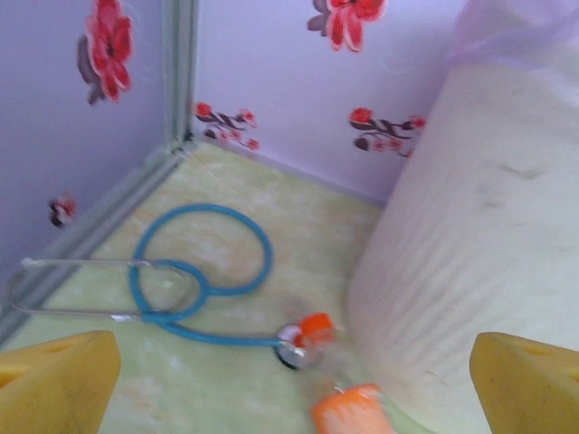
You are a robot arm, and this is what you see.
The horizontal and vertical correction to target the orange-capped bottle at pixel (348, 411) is 1.6 in right and 7.1 in down.
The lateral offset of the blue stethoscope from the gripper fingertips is 3.7 in left.
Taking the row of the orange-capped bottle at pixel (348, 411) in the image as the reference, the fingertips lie above it.
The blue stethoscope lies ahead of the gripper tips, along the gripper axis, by 8.2 in.
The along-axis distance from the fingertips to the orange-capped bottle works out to 3.5 in.
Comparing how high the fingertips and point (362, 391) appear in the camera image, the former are higher.
